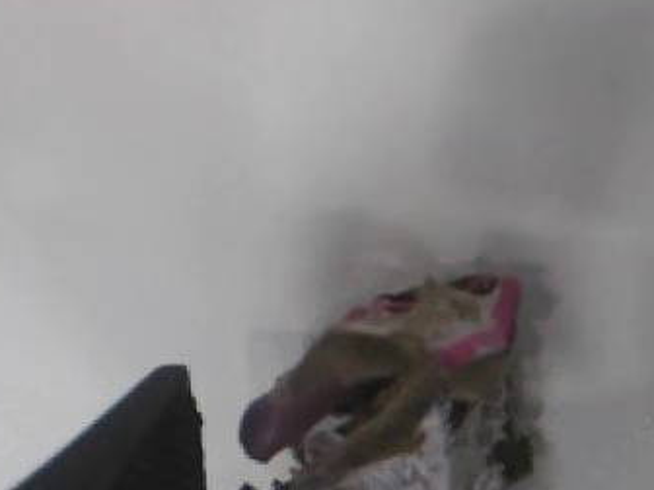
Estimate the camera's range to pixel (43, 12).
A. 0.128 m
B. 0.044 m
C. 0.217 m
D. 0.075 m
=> A.
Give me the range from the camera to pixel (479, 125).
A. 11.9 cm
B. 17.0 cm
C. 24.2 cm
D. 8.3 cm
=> A.
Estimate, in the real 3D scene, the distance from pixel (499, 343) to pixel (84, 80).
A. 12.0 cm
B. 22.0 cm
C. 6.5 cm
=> C.
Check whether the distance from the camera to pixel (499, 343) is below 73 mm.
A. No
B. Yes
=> A.
